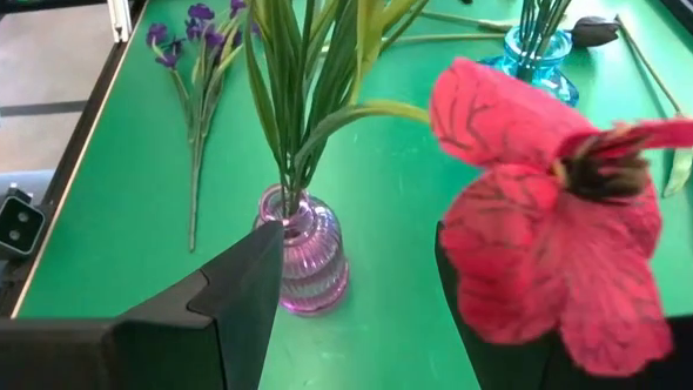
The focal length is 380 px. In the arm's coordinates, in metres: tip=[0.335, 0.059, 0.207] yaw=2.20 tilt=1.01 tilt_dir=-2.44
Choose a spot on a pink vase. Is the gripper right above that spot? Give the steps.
Pink vase: pixel (315, 264)
Spot straight below the gripper: (379, 375)
Gap right in the picture ≈ -0.035 m
Gap up in the picture ≈ 0.049 m
Picture right, in the arm's axes = (cos(yaw), sin(yaw)) = (cos(2.20), sin(2.20)) = (-0.589, 0.808)
Picture up, in the arm's axes = (-sin(yaw), cos(yaw)) = (-0.808, -0.589)
Move = gap right × picture right + gap up × picture up = -0.035 × (-0.589, 0.808) + 0.049 × (-0.808, -0.589) = (-0.019, -0.057) m
Target = tip + move = (0.335, 0.059) + (-0.019, -0.057) = (0.316, 0.002) m
Distance to move = √((-0.019)² + (-0.057)²) = 0.060 m
Lined up (within 0.02 m)? 0.060 ≥ 0.02, so no
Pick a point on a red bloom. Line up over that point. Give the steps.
Red bloom: pixel (560, 277)
Spot straight below the gripper: (379, 375)
Gap right in the picture ≈ 0.028 m
Gap up in the picture ≈ -0.030 m (measured in the arm's xy plane; from this camera angle, the point appears above the landing spot)
Picture right, in the arm's axes = (cos(yaw), sin(yaw)) = (cos(2.20), sin(2.20)) = (-0.589, 0.808)
Picture up, in the arm's axes = (-sin(yaw), cos(yaw)) = (-0.808, -0.589)
Move = gap right × picture right + gap up × picture up = 0.028 × (-0.589, 0.808) + (-0.030) × (-0.808, -0.589) = (0.008, 0.040) m
Target = tip + move = (0.335, 0.059) + (0.008, 0.040) = (0.343, 0.099) m
Distance to move = √(0.008² + 0.040²) = 0.041 m
Lined up before the move (within 0.02 m)? 0.041 ≥ 0.02, so no
